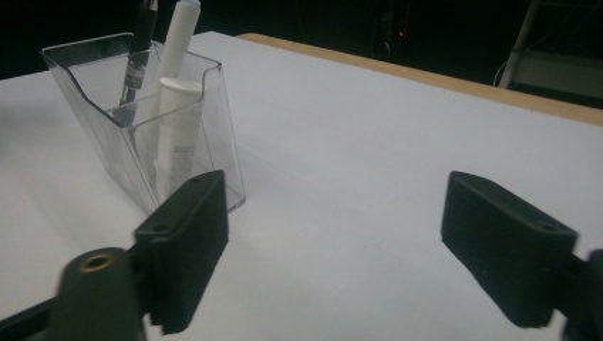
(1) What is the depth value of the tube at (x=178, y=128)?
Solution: Somewhere near 163mm.
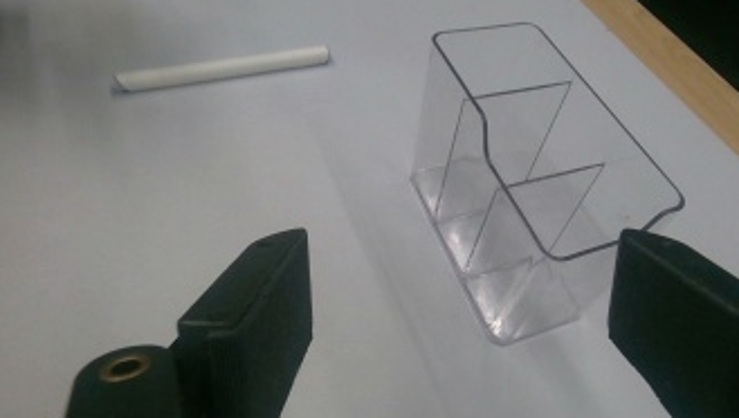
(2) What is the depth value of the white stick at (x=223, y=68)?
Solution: Somewhere near 357mm.
